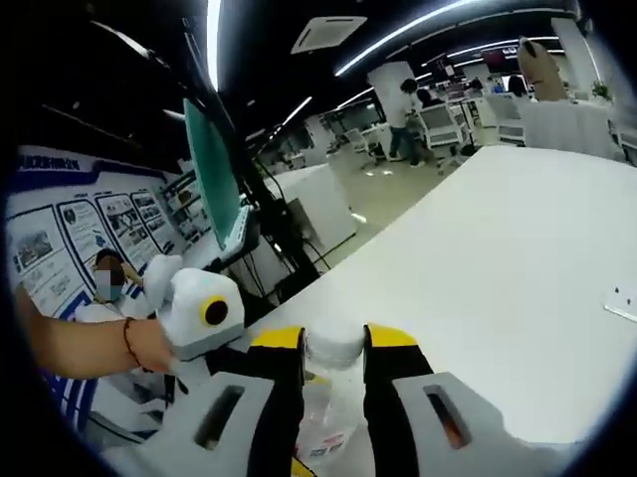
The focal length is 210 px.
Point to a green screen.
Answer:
[214,169]

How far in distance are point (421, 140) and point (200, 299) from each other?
3721 millimetres

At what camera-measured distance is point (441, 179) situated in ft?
7.79

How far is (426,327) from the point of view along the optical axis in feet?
0.70

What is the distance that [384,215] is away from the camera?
2.23 m

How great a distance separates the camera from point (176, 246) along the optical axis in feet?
9.42

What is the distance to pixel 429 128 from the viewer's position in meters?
2.28

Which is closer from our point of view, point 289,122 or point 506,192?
point 506,192

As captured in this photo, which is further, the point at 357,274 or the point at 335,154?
the point at 335,154

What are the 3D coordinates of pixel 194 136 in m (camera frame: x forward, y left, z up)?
(0.238, 0.198, 0.140)

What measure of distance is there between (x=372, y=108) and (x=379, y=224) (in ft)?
12.64

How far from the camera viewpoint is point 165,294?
11.7cm

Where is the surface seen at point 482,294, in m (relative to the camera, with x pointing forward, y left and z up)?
(0.205, -0.193, -0.079)

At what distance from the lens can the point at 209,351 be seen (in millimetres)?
136

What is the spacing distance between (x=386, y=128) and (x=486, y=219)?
3762 millimetres

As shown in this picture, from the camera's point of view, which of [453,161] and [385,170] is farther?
[385,170]

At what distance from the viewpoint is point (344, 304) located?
0.31 metres

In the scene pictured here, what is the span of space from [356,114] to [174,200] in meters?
4.53
